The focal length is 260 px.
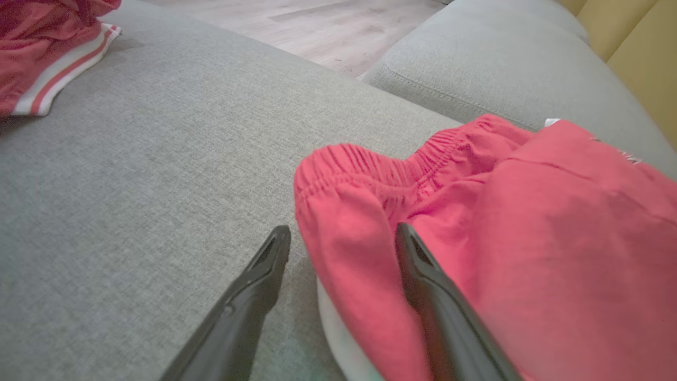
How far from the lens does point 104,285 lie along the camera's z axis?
98 mm

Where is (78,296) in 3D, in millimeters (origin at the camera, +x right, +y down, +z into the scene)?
(-98, 32, 94)

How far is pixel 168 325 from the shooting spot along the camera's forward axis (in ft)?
0.31

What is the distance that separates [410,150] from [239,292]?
162mm

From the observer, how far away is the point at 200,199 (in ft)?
0.42

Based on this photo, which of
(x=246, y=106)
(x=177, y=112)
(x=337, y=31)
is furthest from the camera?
(x=337, y=31)

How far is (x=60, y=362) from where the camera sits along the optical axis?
0.263 ft

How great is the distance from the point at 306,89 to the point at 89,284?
0.20m

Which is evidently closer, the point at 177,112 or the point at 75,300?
the point at 75,300

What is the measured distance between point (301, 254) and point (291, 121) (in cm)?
10.9

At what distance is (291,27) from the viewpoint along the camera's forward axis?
4.576ft

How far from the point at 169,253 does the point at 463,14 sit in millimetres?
866

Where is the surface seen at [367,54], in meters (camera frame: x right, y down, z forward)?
(0.143, -0.800, 1.317)

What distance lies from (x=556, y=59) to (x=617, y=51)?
2.588ft

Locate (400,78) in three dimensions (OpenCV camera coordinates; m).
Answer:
(0.096, -0.208, 0.404)

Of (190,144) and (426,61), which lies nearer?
(190,144)

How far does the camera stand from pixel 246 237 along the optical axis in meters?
0.12

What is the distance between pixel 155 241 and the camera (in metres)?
0.11

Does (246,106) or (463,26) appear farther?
(463,26)

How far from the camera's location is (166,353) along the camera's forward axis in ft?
0.29

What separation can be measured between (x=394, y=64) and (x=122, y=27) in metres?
0.35

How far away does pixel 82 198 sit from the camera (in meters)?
0.12

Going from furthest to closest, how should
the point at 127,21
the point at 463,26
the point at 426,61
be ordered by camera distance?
the point at 463,26
the point at 426,61
the point at 127,21
